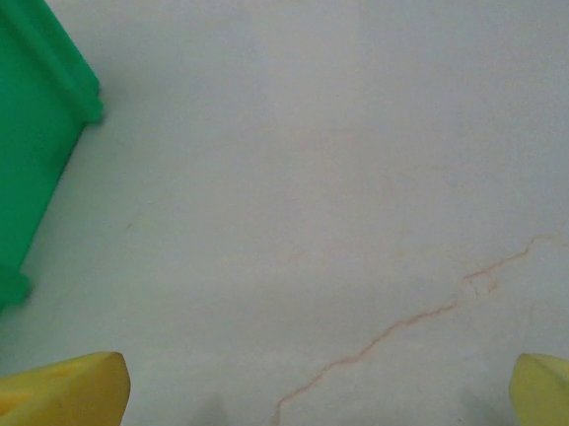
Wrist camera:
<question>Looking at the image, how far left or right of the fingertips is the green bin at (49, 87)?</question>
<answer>About 0.109 metres left, I think.</answer>
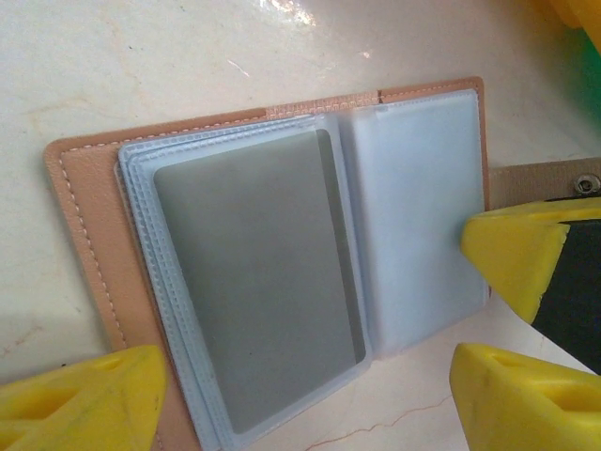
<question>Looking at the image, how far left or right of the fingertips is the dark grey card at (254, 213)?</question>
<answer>About 0.015 metres left, I think.</answer>
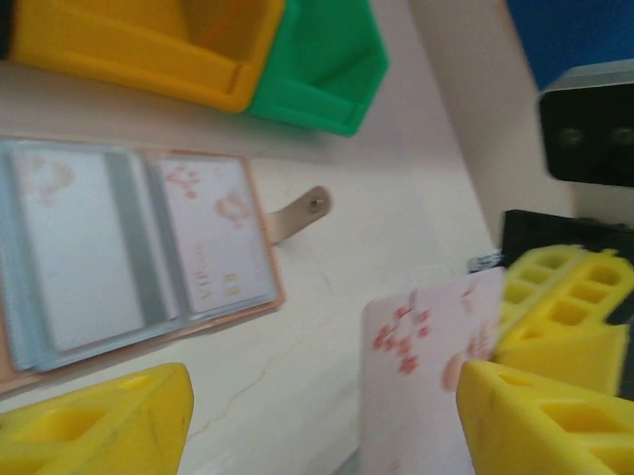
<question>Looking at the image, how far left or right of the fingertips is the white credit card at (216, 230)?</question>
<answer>About 0.061 metres left, I think.</answer>
